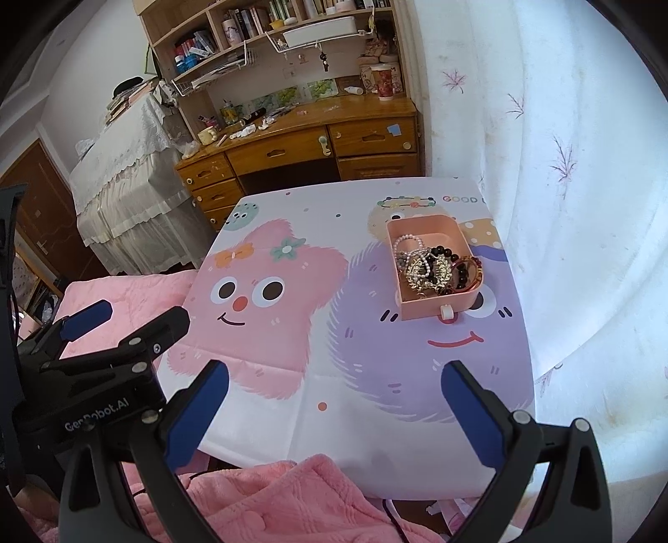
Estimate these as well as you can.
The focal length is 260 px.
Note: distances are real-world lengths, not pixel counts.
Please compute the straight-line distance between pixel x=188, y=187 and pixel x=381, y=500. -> Roughly 1.487 meters in a straight line.
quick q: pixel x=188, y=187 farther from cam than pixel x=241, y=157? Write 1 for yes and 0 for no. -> 1
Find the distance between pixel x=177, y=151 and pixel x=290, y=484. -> About 1.582 meters apart.
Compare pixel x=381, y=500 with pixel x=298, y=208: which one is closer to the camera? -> Pixel x=381, y=500 is the nearer one.
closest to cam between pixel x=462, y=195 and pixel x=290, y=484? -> Pixel x=290, y=484 sits closer.
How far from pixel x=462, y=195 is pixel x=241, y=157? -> Roughly 0.946 meters.
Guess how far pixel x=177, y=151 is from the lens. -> Looks like 1.099 meters.
